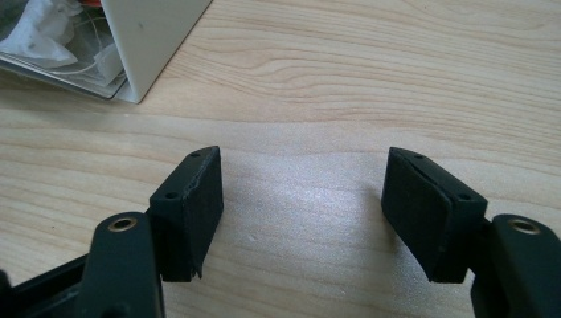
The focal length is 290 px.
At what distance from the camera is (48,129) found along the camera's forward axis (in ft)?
0.403

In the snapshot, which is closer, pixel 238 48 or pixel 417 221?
pixel 417 221

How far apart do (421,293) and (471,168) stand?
55mm

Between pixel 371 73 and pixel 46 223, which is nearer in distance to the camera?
pixel 46 223

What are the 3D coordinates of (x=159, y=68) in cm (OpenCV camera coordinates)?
(-5.7, -4.2, 13.4)

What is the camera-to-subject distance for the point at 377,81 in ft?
0.450

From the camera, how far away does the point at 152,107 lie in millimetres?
129

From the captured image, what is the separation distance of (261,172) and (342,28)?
96mm

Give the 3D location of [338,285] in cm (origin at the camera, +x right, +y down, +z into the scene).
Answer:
(1.9, 4.2, 9.4)

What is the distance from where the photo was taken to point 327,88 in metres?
0.135

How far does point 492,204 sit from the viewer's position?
0.108m

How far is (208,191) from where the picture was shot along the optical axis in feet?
0.260

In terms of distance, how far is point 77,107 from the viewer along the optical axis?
0.421 feet

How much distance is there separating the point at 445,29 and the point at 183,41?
0.463 ft

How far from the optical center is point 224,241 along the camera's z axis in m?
0.101

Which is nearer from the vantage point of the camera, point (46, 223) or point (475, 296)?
point (475, 296)

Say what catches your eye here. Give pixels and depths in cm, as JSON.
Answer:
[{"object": "organizer", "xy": [148, 40], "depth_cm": 12.2}]

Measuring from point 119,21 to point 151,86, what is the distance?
3.4 cm
